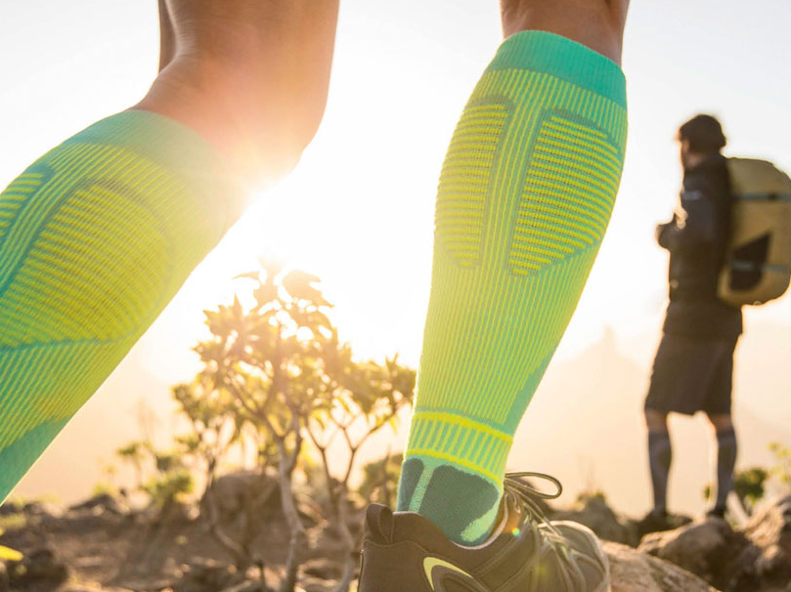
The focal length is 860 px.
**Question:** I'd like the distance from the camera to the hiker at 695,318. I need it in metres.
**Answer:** 3.8

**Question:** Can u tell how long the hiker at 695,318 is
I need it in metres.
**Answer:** 1.8

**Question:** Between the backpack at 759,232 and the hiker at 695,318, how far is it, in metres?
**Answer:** 0.5

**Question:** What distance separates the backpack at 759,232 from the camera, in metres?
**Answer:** 3.3

